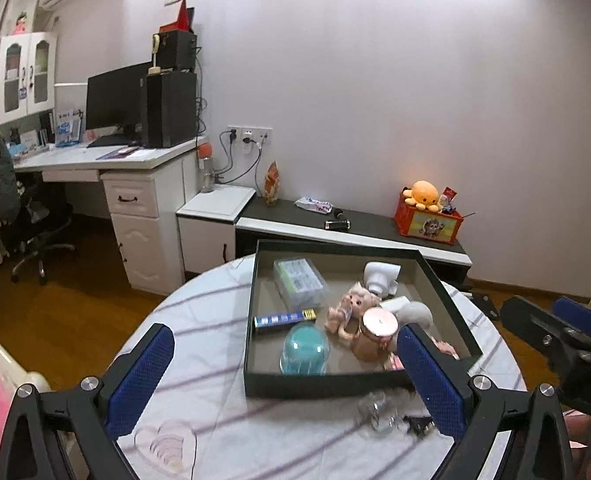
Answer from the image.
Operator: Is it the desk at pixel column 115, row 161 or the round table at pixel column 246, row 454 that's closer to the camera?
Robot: The round table
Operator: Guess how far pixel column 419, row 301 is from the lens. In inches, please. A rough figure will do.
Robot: Roughly 16 in
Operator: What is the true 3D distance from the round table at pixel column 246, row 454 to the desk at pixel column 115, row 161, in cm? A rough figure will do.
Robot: Roughly 115 cm
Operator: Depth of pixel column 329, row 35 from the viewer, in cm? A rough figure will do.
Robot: Roughly 104 cm
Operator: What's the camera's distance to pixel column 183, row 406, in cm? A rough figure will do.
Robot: Roughly 22 cm
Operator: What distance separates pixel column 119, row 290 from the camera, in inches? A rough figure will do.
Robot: Roughly 49 in
